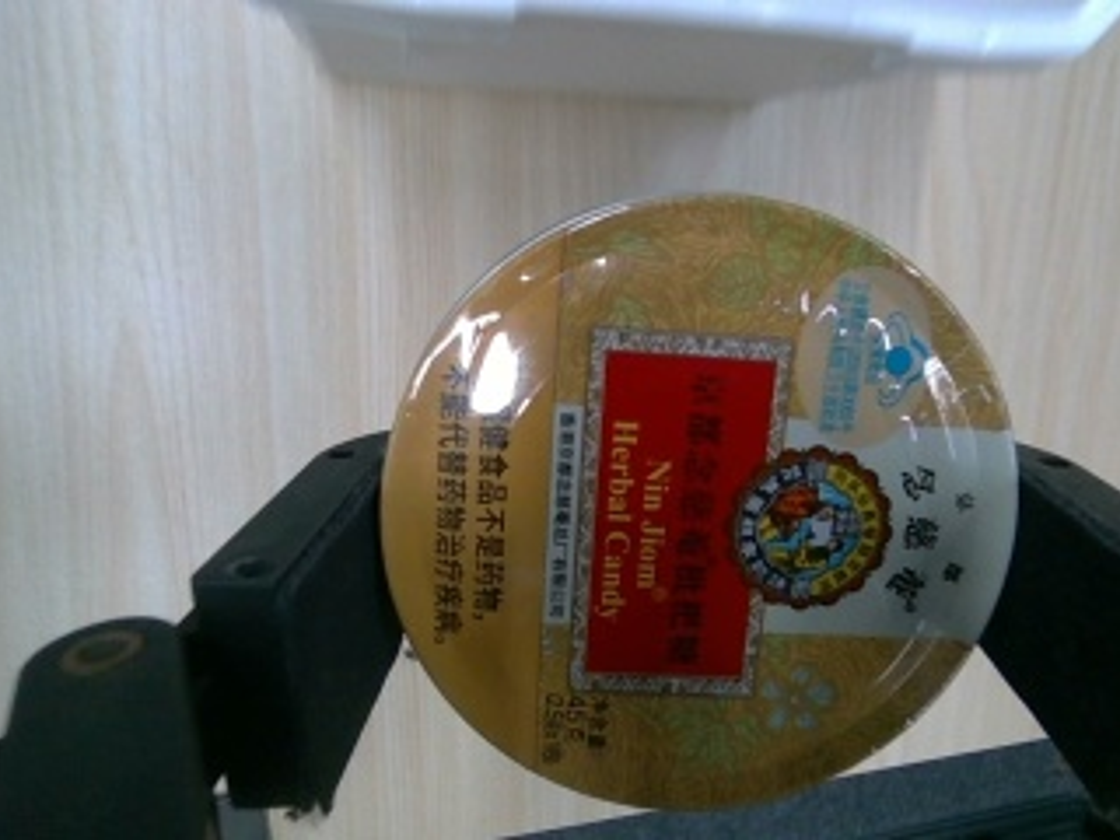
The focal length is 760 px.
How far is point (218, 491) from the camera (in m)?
0.248
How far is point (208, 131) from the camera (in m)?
0.223
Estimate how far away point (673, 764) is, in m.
0.081
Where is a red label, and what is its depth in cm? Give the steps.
Location: (687, 404)
Edges: (668, 672), (690, 358)
Apparent size = sqrt((690 - 668)^2 + (672 - 358)^2) = 315 px
Actual size: about 3.3 cm
Depth = focal length * actual size / apparent size = 760 * 3.3 / 315 = 8.0 cm
